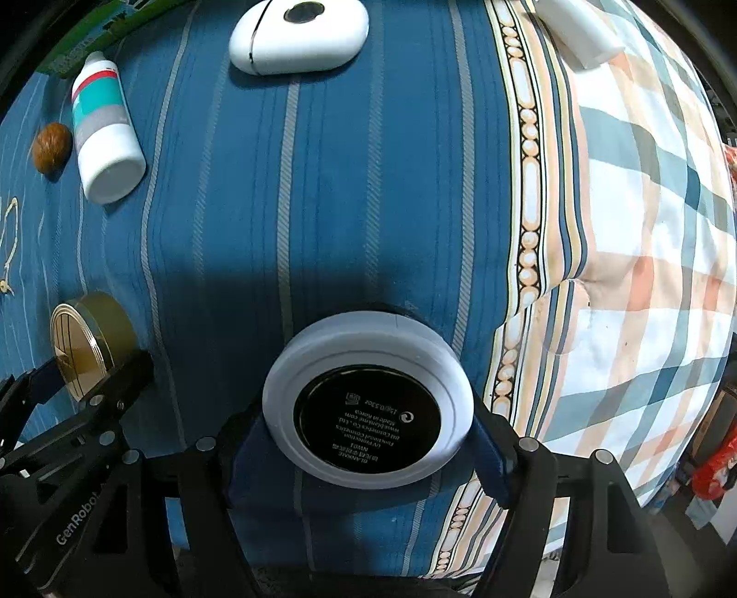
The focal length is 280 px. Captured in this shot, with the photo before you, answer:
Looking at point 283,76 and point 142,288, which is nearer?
point 283,76

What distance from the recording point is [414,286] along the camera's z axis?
10.2 centimetres

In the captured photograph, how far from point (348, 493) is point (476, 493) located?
0.07 m

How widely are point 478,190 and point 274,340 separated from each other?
0.320ft

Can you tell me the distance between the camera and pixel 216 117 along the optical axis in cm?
8.4

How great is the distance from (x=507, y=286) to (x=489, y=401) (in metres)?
0.05

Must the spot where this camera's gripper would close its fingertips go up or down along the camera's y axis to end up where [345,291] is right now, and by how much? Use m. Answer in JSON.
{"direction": "up", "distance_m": 0.044}

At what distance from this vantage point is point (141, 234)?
0.315 ft

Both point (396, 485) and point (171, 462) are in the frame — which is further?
point (396, 485)

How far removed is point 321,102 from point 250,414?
11.6 cm

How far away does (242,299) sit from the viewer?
10.4 centimetres

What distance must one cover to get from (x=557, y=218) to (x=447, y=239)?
51 mm

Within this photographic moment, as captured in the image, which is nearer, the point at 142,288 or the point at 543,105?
the point at 543,105

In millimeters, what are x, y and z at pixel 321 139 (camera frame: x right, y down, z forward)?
(-17, -63, 88)

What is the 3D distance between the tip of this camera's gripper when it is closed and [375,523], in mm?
91

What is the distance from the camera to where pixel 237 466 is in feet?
0.22

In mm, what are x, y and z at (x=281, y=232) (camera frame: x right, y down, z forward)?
(-31, -29, 98)

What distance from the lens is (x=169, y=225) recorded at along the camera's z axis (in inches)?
3.77

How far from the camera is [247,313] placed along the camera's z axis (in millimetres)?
106

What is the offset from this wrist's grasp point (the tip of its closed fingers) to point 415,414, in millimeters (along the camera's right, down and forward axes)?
(14, -4, -45)

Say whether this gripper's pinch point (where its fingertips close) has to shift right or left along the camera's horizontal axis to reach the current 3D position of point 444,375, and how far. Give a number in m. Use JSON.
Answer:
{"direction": "right", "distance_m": 0.022}

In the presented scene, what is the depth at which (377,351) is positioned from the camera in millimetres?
80

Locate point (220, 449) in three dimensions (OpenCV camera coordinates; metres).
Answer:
(-0.043, 0.041, 0.068)

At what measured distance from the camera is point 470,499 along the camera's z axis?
0.13 meters

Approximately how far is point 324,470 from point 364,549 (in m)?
0.12
